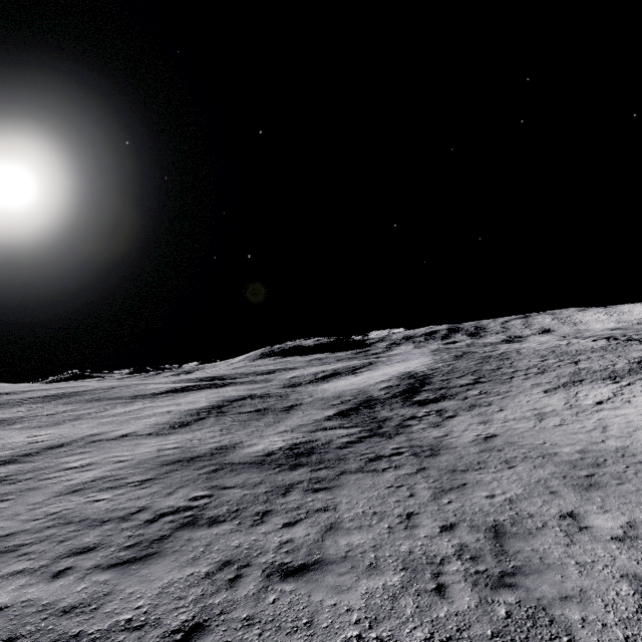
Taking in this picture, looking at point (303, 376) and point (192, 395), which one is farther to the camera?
point (303, 376)

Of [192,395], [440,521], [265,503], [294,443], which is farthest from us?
[192,395]

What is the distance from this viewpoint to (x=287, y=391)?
3828 cm

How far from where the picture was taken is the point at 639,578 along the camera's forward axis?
6.09 meters

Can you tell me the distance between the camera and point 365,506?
9.60 meters

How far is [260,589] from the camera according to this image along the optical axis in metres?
6.39

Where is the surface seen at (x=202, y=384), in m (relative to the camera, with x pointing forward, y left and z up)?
(53.56, 19.83, -10.63)

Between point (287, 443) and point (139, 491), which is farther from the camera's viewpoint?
point (287, 443)

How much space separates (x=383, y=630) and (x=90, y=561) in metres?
6.91

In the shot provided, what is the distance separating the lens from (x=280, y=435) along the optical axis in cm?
1892

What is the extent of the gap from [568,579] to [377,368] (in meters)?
42.1

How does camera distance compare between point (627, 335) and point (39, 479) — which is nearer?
point (39, 479)

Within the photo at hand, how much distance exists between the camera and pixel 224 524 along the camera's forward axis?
898 cm

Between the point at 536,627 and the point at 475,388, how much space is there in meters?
23.2

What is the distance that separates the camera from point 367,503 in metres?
9.79

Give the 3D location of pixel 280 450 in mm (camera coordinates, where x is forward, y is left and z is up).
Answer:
(15789, 1998, -6390)

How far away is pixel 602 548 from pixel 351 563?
5496 mm

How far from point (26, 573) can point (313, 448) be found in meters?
10.7

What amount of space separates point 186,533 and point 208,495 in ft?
7.71

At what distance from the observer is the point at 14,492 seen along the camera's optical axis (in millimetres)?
12555

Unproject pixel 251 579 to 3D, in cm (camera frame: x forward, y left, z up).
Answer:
(670, 145, -539)

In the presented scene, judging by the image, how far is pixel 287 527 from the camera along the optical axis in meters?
8.66

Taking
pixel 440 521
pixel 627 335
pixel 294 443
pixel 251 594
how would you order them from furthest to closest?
pixel 627 335 → pixel 294 443 → pixel 440 521 → pixel 251 594
